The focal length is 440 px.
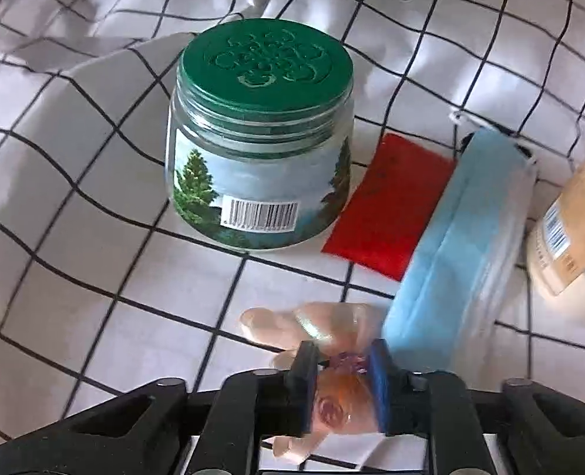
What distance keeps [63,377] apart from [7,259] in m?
0.055

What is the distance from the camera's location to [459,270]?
0.194 m

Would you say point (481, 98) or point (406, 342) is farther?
point (481, 98)

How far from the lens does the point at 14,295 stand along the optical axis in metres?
0.165

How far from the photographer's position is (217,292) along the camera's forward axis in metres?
0.189

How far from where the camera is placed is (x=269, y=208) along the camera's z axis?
0.540ft

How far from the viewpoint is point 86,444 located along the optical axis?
0.216 feet

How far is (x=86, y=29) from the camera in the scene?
0.272 meters

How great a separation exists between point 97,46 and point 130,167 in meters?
0.088

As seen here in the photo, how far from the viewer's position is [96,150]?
0.663 feet

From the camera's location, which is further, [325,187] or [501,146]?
[501,146]

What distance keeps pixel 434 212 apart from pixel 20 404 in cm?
20.8

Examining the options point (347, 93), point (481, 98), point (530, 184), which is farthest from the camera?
point (481, 98)

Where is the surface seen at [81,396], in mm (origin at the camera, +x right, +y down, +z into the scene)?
(-87, 62, 155)

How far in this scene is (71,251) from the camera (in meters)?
0.187

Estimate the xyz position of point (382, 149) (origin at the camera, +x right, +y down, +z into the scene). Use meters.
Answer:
(0.051, -0.051, 0.247)

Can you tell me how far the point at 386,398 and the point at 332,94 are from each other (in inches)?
3.90

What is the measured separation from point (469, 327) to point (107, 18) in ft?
0.989

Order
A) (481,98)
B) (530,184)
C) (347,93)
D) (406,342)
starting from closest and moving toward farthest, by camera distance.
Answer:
1. (347,93)
2. (406,342)
3. (530,184)
4. (481,98)

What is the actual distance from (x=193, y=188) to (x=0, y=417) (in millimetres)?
124

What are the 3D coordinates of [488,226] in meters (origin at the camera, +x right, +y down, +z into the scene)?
(0.098, -0.006, 0.208)

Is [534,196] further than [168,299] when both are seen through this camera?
Yes

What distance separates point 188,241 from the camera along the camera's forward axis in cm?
20.2
